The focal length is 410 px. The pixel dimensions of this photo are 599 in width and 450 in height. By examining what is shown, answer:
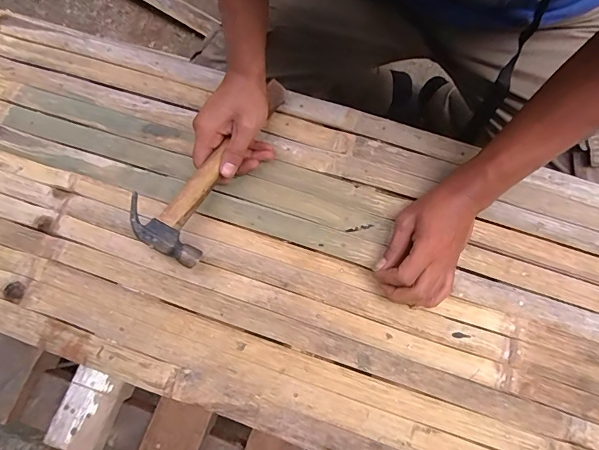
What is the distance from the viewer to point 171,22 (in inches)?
44.32

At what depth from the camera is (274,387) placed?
0.444m

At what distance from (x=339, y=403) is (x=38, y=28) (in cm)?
62.5

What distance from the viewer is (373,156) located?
504mm

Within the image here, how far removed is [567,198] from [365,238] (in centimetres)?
24.7

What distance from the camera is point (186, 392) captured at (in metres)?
0.442

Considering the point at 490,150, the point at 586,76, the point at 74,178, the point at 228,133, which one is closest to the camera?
the point at 586,76

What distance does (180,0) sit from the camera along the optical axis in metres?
1.144

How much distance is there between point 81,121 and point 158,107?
0.334ft

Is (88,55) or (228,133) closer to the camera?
(228,133)

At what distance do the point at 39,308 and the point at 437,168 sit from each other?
48.6 cm

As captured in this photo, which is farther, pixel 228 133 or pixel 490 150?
pixel 228 133

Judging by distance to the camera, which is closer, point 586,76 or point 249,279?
point 586,76

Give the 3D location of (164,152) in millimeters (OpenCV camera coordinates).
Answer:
(-167, -91, 519)

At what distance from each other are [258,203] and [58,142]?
0.884 ft

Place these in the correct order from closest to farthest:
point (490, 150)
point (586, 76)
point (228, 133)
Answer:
point (586, 76), point (490, 150), point (228, 133)

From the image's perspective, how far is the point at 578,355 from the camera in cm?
43.1

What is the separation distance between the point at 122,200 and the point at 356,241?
0.288 meters

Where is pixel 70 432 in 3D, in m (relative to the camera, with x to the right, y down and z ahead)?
(-0.238, 0.216, 0.448)

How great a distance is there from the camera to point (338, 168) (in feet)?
1.650

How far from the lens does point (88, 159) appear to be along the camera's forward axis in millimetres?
524

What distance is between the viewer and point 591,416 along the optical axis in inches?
16.28

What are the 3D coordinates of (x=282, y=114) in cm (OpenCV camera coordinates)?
(-2.1, -14.1, 52.2)
